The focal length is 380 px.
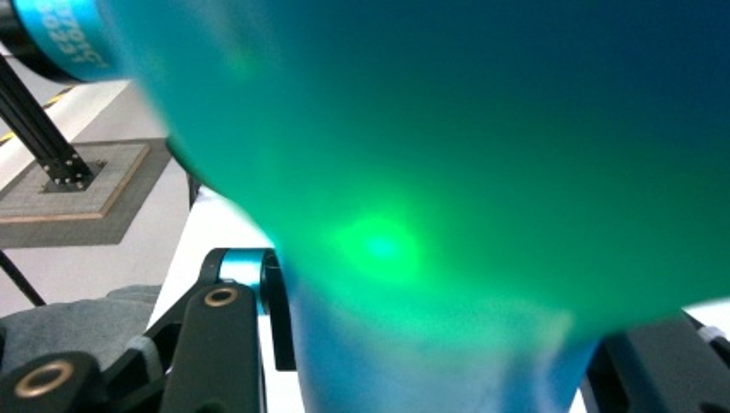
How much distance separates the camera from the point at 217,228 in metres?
0.30

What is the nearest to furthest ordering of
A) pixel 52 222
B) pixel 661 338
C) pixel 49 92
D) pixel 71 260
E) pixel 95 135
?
pixel 661 338 < pixel 71 260 < pixel 52 222 < pixel 95 135 < pixel 49 92

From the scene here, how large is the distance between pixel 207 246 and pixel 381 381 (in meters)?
0.25

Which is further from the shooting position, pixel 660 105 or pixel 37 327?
pixel 37 327

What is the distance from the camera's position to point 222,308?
0.229ft

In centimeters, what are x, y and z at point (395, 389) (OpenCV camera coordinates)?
(0.6, 3.4, 6.8)

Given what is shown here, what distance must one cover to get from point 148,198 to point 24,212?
15.29 inches

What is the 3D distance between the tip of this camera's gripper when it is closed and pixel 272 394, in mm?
146

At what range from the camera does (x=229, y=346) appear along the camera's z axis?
2.41 inches

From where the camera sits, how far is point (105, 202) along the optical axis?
125.7 cm

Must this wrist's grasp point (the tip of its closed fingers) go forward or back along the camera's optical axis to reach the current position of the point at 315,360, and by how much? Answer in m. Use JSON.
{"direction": "back", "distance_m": 0.035}

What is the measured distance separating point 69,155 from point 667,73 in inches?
64.10

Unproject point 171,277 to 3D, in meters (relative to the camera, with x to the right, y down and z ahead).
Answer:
(-0.138, 0.052, 0.267)

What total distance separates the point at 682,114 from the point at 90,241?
1438 millimetres

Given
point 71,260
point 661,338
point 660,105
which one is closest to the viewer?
point 660,105

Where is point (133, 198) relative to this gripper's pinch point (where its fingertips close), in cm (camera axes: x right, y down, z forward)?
(-81.4, -3.2, 118.4)

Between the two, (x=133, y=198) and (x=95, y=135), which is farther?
(x=95, y=135)

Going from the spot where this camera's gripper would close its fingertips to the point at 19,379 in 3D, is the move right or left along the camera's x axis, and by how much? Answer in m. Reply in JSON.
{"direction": "left", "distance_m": 0.060}

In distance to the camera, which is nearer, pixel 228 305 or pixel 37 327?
pixel 228 305

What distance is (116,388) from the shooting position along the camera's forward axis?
0.07m

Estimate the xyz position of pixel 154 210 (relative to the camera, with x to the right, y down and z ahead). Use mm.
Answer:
(-705, 16, 1248)

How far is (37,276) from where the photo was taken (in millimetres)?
1076

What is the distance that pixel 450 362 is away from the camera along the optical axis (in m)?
0.06

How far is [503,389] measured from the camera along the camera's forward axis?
2.57 inches

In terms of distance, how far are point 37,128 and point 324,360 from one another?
152.2cm

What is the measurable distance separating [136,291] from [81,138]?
158.3 centimetres

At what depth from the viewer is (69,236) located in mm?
1182
